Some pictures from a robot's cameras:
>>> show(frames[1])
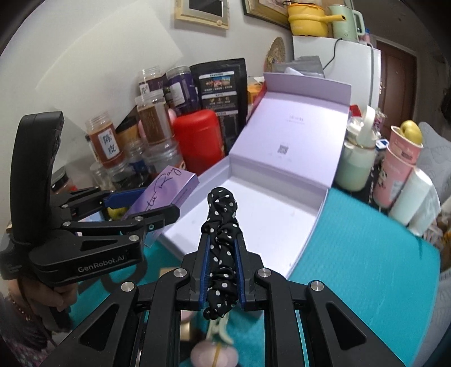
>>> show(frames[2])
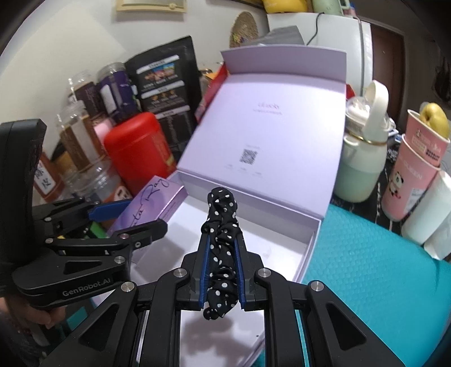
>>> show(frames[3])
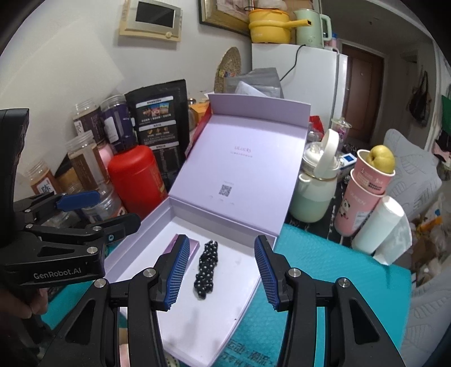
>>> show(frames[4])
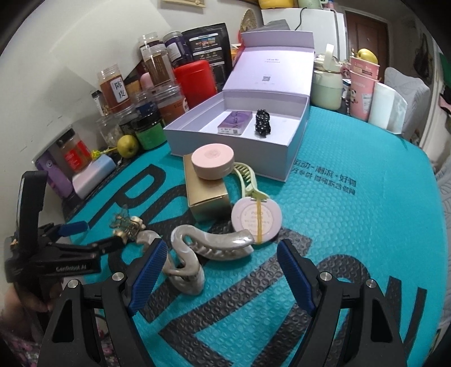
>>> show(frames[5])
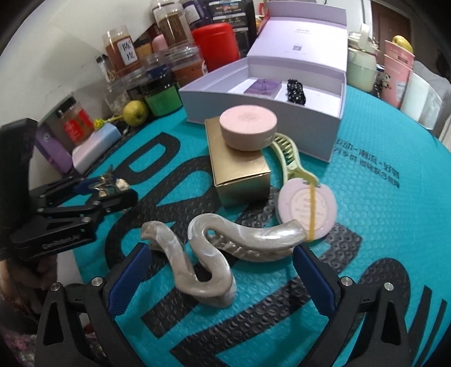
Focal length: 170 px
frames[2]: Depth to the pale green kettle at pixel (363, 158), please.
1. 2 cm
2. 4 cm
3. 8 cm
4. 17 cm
4

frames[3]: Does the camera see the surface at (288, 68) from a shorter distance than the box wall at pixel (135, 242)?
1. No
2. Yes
1

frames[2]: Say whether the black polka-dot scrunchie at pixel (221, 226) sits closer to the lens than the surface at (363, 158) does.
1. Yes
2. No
1

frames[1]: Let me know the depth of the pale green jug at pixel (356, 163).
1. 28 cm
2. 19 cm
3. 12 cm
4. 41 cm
1

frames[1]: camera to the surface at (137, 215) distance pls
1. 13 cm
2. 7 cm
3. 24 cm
1

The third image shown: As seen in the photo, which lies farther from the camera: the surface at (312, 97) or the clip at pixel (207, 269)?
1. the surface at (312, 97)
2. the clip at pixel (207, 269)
1

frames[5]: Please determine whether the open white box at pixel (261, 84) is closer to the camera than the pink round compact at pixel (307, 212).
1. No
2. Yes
1

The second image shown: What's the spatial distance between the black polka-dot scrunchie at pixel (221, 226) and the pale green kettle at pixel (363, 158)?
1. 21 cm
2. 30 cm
1

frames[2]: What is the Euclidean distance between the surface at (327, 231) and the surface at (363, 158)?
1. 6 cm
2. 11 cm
2

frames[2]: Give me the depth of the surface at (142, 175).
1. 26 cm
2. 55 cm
1

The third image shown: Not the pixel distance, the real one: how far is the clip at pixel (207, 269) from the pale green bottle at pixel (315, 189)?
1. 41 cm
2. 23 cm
2

